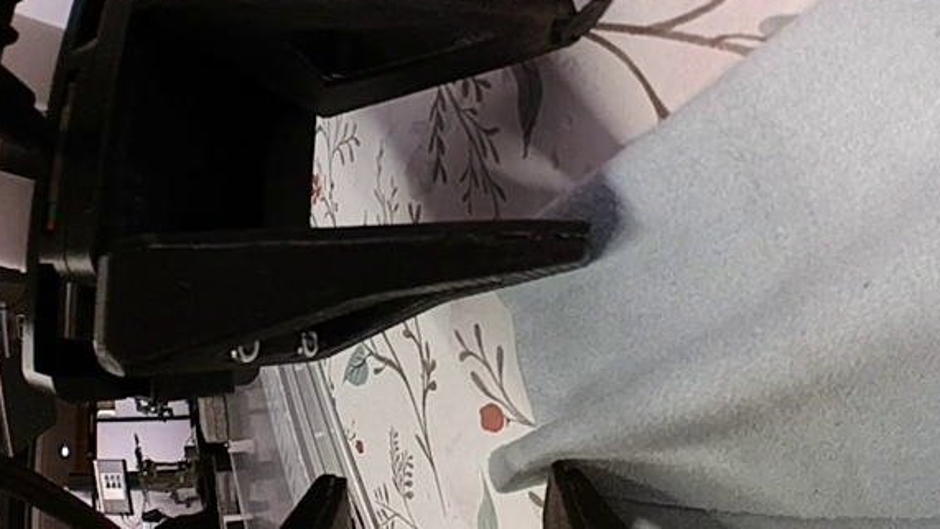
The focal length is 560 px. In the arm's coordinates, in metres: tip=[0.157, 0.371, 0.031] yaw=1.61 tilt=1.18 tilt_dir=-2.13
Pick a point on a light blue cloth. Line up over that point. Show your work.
Light blue cloth: pixel (751, 368)
Going straight down, the gripper lands at: (532, 477)
Gap right in the image ~ 0.048 m
Gap up in the image ~ 0.028 m
Image right, in the arm's axes = (cos(yaw), sin(yaw)) = (cos(1.61), sin(1.61)) = (-0.039, 0.999)
Image up, in the arm's axes = (-sin(yaw), cos(yaw)) = (-0.999, -0.039)
Move = gap right * image right + gap up * image up = 0.048 * (-0.039, 0.999) + 0.028 * (-0.999, -0.039) = (-0.030, 0.047) m
Target = tip + move = (0.157, 0.371) + (-0.030, 0.047) = (0.127, 0.418) m
Length of the move = sqrt((-0.030)**2 + 0.047**2) = 0.056 m
Lined up before moving (within 0.02 m)? 0.056 >= 0.02, so no
